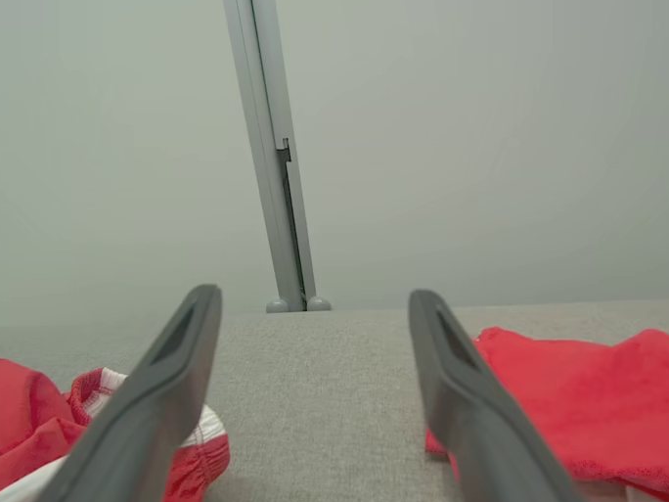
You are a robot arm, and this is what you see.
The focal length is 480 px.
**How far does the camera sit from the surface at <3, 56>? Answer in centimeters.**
71.3

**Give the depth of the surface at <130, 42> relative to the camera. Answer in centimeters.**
68.1

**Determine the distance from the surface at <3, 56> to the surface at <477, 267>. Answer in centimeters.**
79.1

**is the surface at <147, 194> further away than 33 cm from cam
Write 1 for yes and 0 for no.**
1

